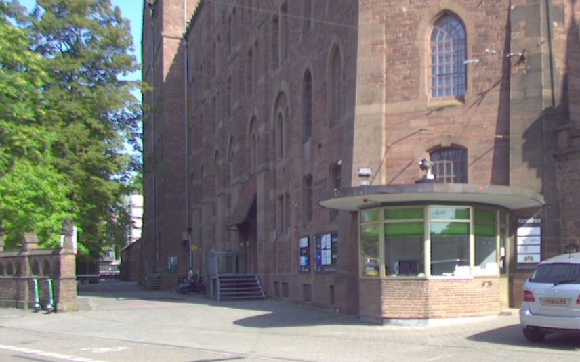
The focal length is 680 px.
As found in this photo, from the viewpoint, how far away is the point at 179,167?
56079mm

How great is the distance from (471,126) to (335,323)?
6553 mm

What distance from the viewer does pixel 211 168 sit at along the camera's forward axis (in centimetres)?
4542

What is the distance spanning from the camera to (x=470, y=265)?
15.3 metres

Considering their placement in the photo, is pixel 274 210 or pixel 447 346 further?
pixel 274 210

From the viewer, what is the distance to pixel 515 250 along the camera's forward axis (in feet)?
56.5

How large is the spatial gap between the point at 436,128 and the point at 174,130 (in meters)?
39.4

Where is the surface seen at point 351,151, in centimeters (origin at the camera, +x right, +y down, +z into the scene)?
(185, -84, 2023)

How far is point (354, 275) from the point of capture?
761 inches

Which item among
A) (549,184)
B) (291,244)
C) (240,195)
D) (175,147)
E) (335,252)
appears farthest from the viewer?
(175,147)

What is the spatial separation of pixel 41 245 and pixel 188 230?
22.1 m

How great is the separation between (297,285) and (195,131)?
27612 millimetres

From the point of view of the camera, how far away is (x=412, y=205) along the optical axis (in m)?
15.5

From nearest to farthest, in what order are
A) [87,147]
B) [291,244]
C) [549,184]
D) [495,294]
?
[495,294] < [549,184] < [291,244] < [87,147]

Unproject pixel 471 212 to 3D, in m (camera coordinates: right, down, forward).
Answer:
(4.29, 0.70, 15.62)

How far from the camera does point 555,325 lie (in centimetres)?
1101

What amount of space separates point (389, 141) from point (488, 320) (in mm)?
6404

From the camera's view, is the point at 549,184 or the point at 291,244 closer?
the point at 549,184

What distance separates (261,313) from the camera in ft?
76.0

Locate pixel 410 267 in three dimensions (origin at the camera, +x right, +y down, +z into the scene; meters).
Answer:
(2.83, 1.96, 15.63)

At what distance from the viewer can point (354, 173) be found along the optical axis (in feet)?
65.3

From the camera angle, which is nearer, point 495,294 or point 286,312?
point 495,294

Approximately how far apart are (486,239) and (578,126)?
3.73 metres
